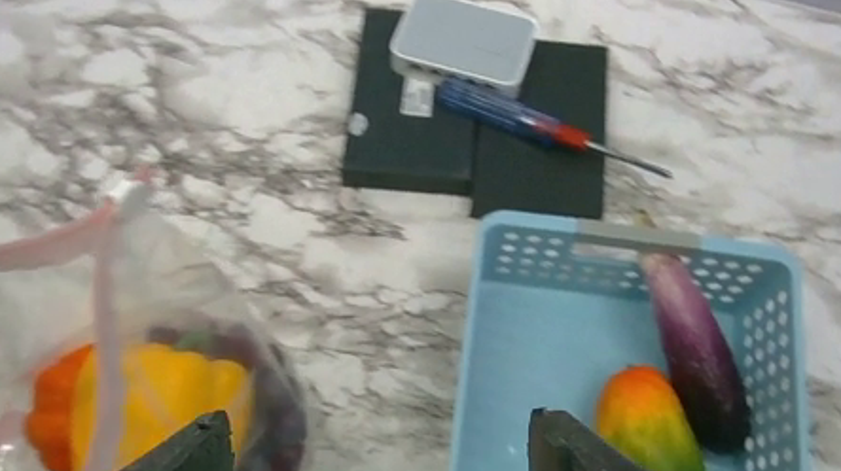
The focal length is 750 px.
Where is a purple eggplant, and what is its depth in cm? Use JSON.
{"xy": [703, 371], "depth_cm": 48.0}
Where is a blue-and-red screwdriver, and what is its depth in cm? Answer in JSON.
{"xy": [465, 97], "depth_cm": 57.3}
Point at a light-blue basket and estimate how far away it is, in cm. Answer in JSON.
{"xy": [561, 305], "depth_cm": 55.3}
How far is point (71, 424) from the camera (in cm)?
34.5
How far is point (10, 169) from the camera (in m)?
0.593
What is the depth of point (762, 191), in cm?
59.0
